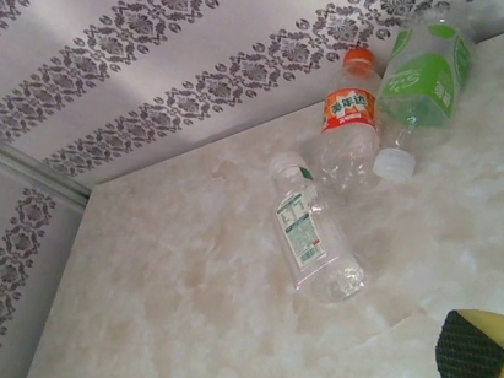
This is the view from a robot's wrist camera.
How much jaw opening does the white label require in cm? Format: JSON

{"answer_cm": 2.9}

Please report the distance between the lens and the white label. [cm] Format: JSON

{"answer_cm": 43.4}

